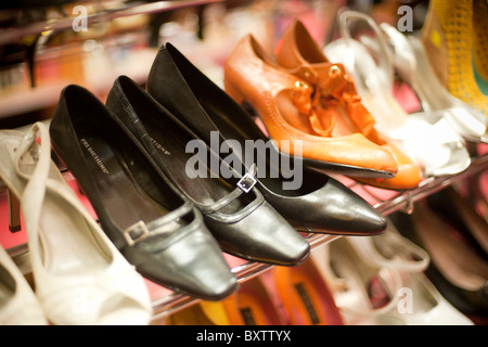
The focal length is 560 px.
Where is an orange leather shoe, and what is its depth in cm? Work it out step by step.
Position in the image: (299, 115)
Endpoints: (228, 56), (393, 176)
Apparent span = sqrt((393 - 228)^2 + (176 - 56)^2) = 204 px
True span ≈ 18.2 cm
Distance from the camera = focal length * true span / apparent span = 560 * 18.2 / 204 = 50.0 cm
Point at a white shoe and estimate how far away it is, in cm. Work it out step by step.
Position in the image: (387, 108)
Endpoints: (339, 17), (452, 174)
Apparent span = sqrt((452 - 339)^2 + (174 - 17)^2) = 193 px
True span ≈ 20.6 cm
Distance from the camera = focal length * true span / apparent span = 560 * 20.6 / 193 = 59.8 cm
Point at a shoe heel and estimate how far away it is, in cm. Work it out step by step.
Position in the image: (13, 211)
Endpoints: (9, 190), (15, 231)
Apparent span = sqrt((15 - 9)^2 + (231 - 190)^2) = 41 px
True span ≈ 3.5 cm
Distance from the camera = focal length * true span / apparent span = 560 * 3.5 / 41 = 47.8 cm
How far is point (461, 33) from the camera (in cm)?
62.5
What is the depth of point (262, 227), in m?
0.422
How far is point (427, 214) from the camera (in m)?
0.716
